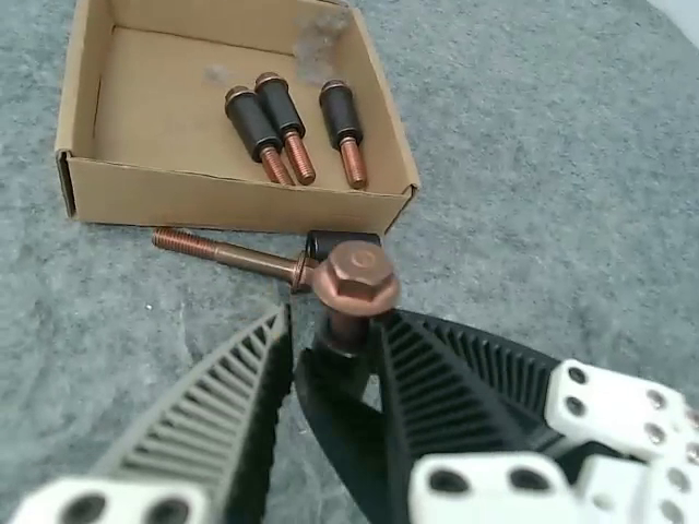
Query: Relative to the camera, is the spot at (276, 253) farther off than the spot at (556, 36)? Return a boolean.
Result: False
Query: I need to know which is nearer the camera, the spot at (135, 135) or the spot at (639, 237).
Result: The spot at (135, 135)
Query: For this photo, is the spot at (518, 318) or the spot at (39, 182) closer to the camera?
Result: The spot at (39, 182)
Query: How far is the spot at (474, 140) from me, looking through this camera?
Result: 37.9 centimetres
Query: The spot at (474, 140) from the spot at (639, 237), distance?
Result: 14.1 centimetres
